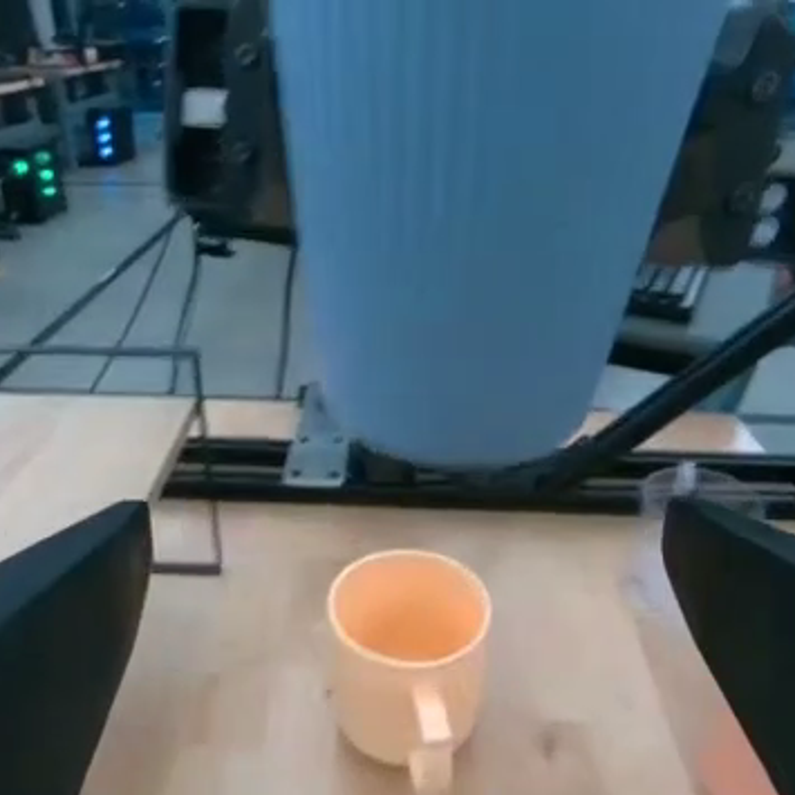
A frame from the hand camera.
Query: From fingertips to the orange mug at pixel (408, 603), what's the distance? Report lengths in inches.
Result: 12.8
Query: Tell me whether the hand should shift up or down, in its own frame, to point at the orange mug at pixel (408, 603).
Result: down
